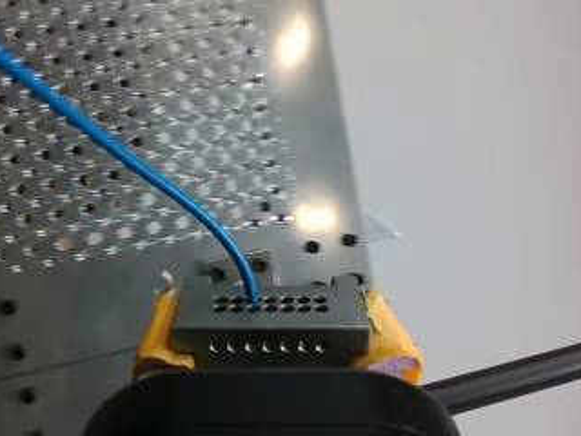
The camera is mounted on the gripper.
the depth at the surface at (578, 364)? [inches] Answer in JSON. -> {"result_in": 19.2}
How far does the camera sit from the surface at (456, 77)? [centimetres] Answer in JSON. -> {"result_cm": 45.2}
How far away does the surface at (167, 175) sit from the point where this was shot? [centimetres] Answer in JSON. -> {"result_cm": 37.3}
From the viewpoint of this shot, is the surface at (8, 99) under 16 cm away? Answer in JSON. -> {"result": false}
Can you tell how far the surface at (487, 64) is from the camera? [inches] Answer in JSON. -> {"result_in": 18.0}
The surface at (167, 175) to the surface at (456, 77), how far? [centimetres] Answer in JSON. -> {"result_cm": 24.6}
